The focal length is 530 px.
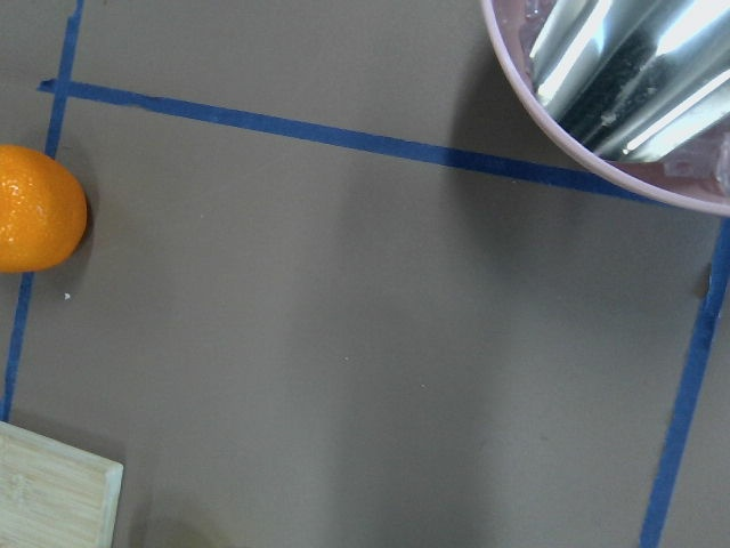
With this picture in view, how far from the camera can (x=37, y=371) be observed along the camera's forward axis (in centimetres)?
35.6

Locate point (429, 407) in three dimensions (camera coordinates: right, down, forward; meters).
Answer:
(0.036, 0.077, 0.301)

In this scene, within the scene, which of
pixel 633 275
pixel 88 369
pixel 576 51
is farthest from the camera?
pixel 88 369

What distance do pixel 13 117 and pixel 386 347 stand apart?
29.5 cm

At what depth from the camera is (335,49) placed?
0.307 m

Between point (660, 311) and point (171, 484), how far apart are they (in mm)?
308

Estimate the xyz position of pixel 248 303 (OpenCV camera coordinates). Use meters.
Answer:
(-0.073, 0.019, 0.323)

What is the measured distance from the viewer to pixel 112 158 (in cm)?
34.0

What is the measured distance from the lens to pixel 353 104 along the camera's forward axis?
30.6 cm

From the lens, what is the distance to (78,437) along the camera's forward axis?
1.150 ft

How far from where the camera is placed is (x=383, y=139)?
0.302 m

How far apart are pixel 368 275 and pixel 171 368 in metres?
0.141

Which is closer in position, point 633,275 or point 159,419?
point 633,275

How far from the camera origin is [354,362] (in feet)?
1.018

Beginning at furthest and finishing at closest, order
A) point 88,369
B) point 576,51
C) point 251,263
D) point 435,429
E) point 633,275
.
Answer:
point 88,369
point 251,263
point 435,429
point 633,275
point 576,51

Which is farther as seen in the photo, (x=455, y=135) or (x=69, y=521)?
(x=69, y=521)

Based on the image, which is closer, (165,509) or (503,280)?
(503,280)

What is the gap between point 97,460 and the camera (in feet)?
1.116

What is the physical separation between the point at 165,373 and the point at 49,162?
14.7 cm

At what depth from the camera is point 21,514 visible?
34.4cm

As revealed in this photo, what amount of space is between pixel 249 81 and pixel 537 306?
0.702ft

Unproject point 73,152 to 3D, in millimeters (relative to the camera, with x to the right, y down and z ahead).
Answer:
(-192, -79, 346)

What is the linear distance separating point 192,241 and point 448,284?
161mm
